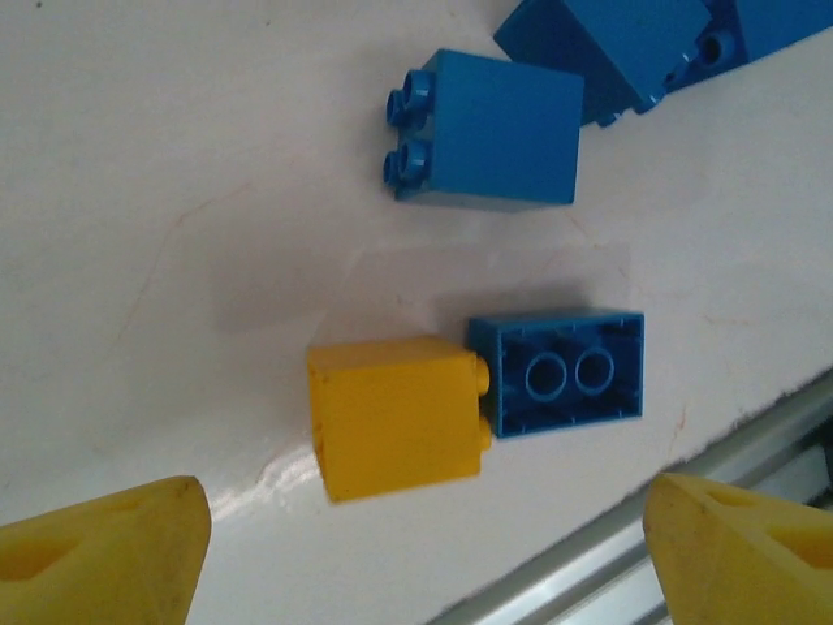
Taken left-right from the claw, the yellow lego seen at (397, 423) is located 6 mm to the left.
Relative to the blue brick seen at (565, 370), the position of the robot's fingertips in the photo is lower.
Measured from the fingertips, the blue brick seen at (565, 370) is 67 mm away.
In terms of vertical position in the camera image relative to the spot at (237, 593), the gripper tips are further up.
